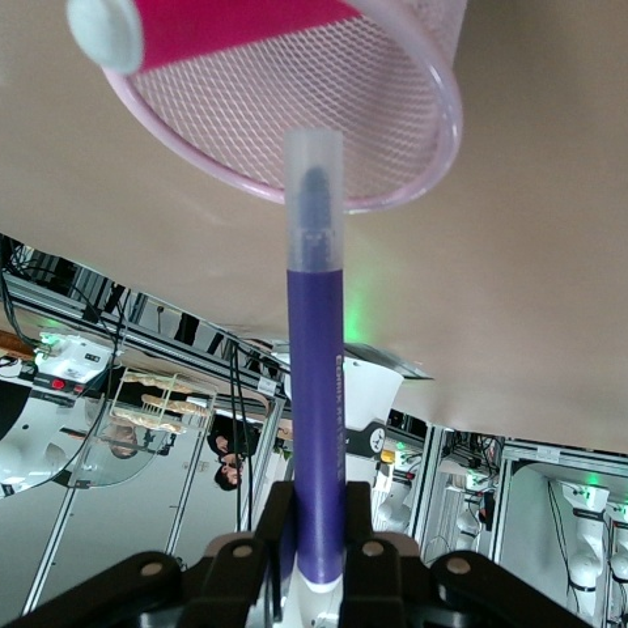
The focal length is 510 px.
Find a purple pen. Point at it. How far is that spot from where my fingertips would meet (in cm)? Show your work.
Where the fingertips would meet: at (318, 511), depth ≈ 16.4 cm
Purple pen: at (313, 149), depth ≈ 12.4 cm
Ahead = object depth − fingertip depth = 12.4 − 16.4 = -4.0 cm
Right of the fingertips ≈ 0.1 cm
Down from the fingertips ≈ -10.4 cm
Straight-line distance = √(ahead² + right² + down²) = √((-4.0)² + 0.1² + (-10.4)²) = 11.1 cm
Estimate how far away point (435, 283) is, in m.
0.464
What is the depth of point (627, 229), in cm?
31.2
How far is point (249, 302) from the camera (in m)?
0.661
